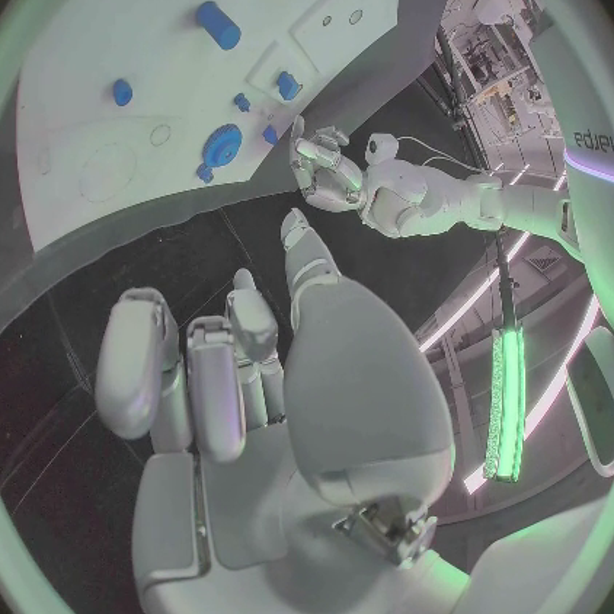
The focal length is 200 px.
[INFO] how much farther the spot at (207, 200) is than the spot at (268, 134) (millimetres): 59
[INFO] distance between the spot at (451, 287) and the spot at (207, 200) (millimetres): 1507
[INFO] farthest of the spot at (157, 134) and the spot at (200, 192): spot at (200, 192)
